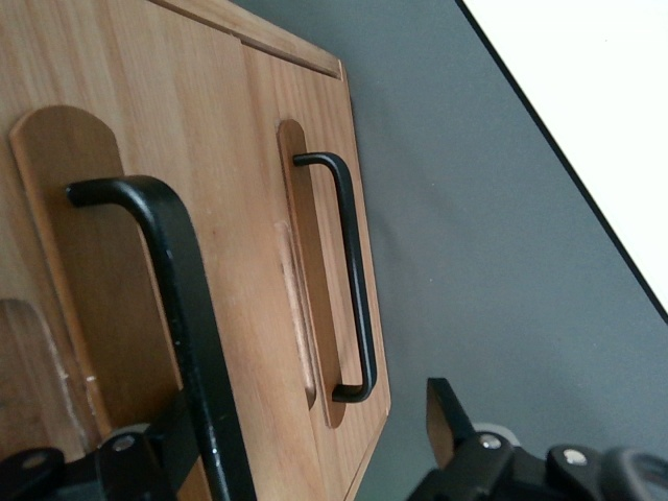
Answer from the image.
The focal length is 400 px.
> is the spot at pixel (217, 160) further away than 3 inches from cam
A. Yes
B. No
A.
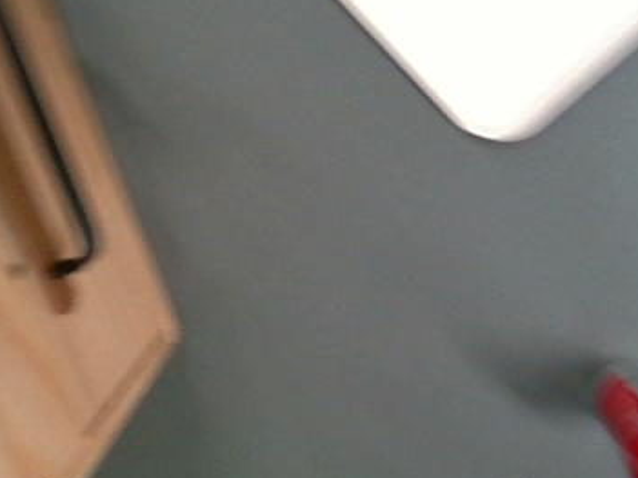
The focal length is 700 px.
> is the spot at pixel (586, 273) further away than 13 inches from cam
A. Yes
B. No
A.
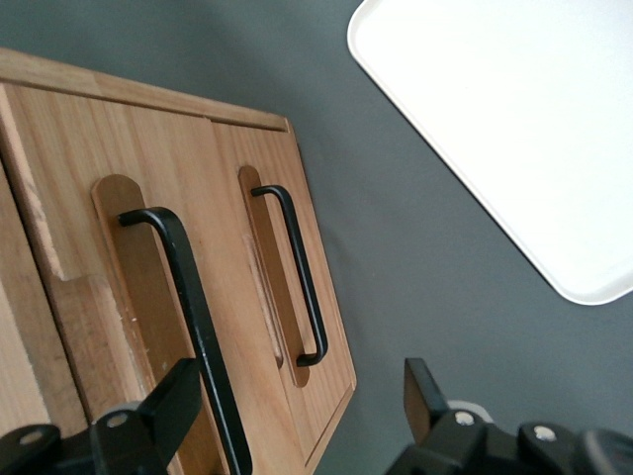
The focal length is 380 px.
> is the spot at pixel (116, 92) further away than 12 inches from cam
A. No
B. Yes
A.
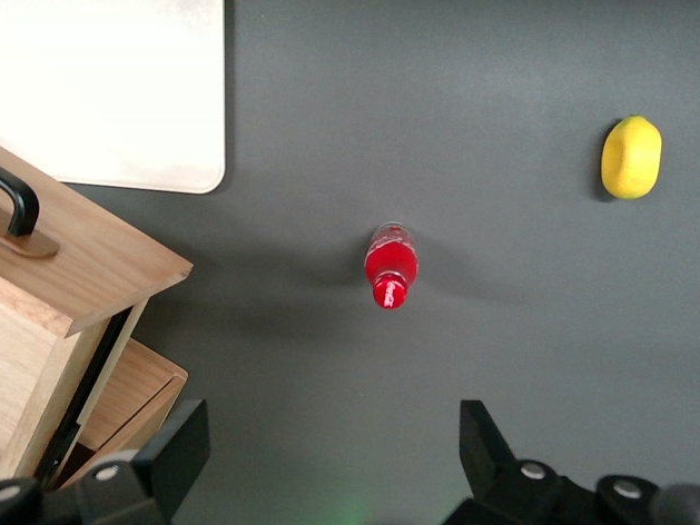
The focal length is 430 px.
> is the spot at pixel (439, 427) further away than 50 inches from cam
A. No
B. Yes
A.
